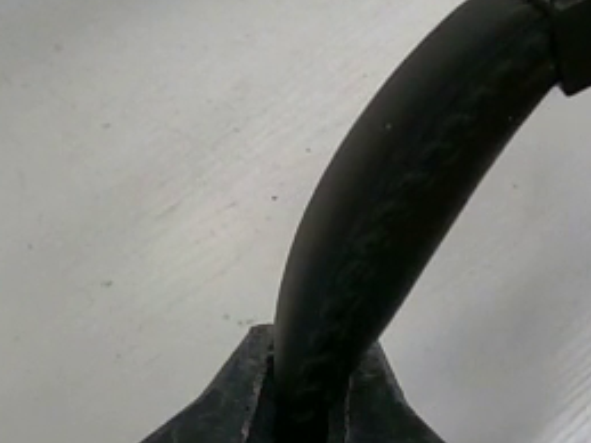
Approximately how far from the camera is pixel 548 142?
14.64 inches

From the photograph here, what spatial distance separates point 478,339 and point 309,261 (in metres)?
0.268

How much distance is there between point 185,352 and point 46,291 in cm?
6.0

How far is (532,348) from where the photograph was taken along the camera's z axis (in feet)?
1.177

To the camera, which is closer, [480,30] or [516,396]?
[480,30]

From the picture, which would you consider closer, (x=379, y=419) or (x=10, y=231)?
(x=379, y=419)

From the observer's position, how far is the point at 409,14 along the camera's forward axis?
0.380 m

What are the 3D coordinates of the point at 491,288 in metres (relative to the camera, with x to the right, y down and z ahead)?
(0.080, 0.028, 0.362)

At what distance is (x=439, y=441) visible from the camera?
0.095 meters

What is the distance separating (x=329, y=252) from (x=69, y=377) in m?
0.276

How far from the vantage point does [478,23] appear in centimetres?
9.7

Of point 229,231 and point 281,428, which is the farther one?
point 229,231

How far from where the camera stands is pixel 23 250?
0.363 m

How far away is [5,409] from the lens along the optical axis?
35.3 centimetres

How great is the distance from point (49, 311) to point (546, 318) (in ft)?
0.656

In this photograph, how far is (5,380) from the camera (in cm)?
35.5

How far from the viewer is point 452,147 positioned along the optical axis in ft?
0.312

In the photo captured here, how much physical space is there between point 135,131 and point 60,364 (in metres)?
0.098

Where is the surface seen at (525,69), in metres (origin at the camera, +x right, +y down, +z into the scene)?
(0.024, -0.016, 0.093)

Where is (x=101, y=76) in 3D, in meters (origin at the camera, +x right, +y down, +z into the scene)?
(-0.079, -0.059, 0.374)
